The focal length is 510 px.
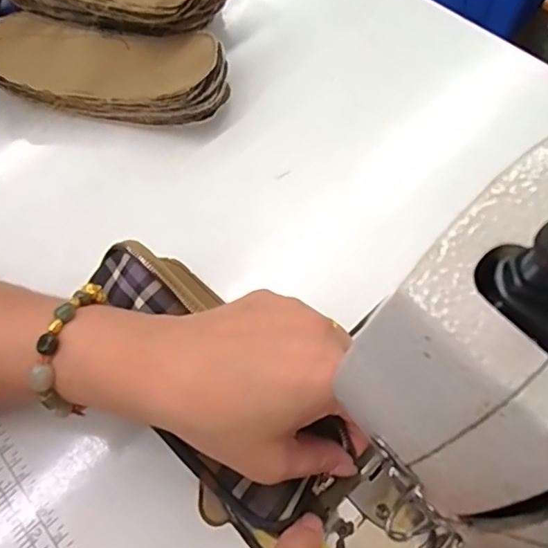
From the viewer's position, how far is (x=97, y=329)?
0.248 metres

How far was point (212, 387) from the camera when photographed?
0.235 m

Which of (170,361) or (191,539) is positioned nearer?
(170,361)

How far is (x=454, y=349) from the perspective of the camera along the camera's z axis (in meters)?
0.107

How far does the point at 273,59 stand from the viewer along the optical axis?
1.444 feet

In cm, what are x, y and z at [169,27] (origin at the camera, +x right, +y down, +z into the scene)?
(-8.6, -20.3, 40.5)

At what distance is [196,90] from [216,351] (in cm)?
22.0

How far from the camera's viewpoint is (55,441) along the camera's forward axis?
299mm

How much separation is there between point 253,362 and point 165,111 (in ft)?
0.751

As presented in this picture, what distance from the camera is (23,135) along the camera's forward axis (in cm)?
39.5

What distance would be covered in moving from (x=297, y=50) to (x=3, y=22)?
0.254 m

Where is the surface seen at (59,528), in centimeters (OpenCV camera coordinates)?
(-11.7, 13.8, 28.1)

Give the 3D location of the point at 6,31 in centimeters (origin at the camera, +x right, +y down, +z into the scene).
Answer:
(-22.3, -20.2, 40.1)

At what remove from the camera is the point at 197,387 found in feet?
0.769

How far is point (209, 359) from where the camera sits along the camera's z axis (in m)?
0.240

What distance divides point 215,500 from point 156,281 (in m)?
0.126

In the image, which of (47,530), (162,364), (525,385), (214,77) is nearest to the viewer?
(525,385)

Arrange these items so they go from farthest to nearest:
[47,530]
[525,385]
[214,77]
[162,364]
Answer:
1. [214,77]
2. [47,530]
3. [162,364]
4. [525,385]

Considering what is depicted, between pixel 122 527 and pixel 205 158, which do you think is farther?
pixel 205 158

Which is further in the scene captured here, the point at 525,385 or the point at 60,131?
the point at 60,131

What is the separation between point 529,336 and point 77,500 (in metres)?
0.268

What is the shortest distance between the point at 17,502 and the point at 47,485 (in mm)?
18

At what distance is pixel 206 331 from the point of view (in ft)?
0.829
